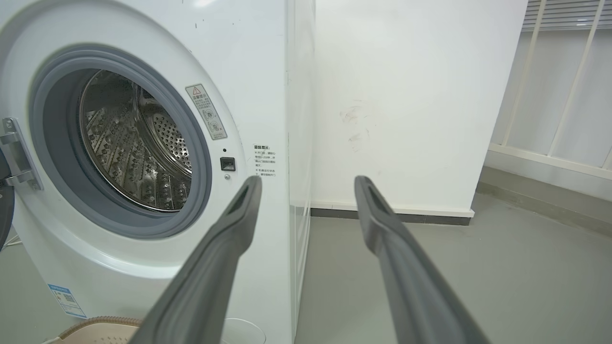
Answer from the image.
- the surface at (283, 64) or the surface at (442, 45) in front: the surface at (283, 64)
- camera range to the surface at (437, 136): 901 mm
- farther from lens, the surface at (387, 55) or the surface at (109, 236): the surface at (387, 55)
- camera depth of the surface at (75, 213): 450 mm
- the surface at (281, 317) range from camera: 471 mm
